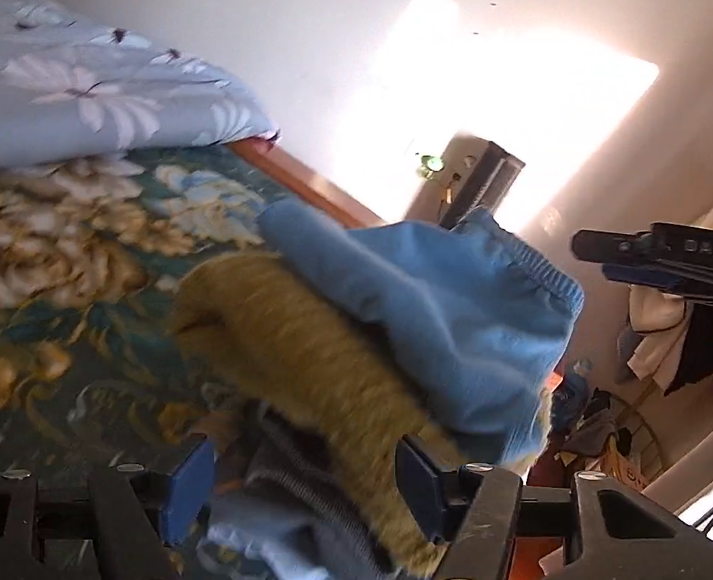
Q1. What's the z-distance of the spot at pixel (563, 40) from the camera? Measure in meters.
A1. about 1.57 m

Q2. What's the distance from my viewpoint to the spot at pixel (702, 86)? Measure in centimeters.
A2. about 140 cm

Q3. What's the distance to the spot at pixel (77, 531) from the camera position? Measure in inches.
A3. about 3 in

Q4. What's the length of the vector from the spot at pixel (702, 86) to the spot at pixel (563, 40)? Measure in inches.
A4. about 20 in

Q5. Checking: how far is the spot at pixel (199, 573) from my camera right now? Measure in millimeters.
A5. about 237 mm

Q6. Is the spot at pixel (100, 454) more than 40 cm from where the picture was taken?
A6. no

